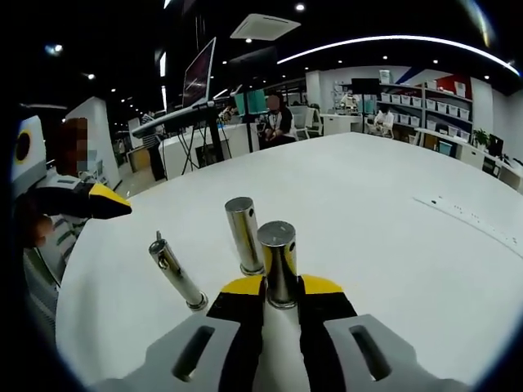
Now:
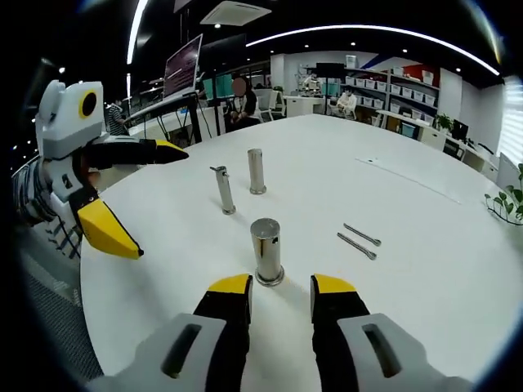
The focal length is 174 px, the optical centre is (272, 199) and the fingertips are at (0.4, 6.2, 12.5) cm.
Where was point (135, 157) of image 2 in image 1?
[72, 207]
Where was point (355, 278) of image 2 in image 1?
out of view
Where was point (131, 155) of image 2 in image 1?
[68, 204]
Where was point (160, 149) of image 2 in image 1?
[94, 200]
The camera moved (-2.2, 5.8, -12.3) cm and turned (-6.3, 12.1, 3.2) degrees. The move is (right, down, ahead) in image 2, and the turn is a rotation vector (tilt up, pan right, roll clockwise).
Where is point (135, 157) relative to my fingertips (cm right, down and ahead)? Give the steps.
Match in image 1: (72, 207)
Lens distortion: too large to triangulate
Depth by eye ≈ 15.1 cm
Right of the camera ≈ -16.1 cm
Down from the camera ≈ -5.0 cm
Offset = (right, down, depth) - fingertips = (-16.1, -5.0, 15.1) - (0.4, 6.2, 12.5) = (-16.5, -11.2, 2.6) cm
Between the fingers? no
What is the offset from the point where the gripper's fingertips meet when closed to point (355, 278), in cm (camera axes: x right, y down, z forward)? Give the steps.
Match in image 1: out of view, so can't triangulate
Depth by eye ≈ 13.7 cm
Right of the camera ≈ 7.7 cm
Down from the camera ≈ 7.4 cm
Offset = (right, down, depth) - fingertips = (7.7, 7.4, 13.7) - (0.4, 6.2, 12.5) = (7.3, 1.2, 1.2) cm
Between the fingers? no
